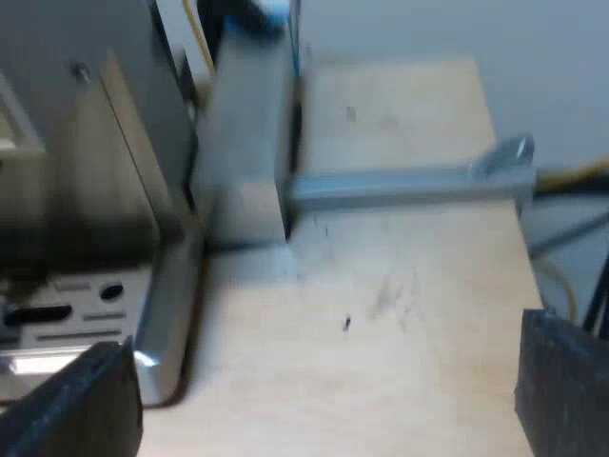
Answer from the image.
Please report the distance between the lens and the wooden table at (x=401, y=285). 51.5 centimeters
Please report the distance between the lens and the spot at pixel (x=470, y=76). 74.8 centimeters
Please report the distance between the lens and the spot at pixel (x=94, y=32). 36.3 centimeters
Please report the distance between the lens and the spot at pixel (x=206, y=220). 54.3 centimeters
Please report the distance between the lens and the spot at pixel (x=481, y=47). 110.6 centimeters
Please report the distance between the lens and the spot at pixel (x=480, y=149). 63.9 centimeters
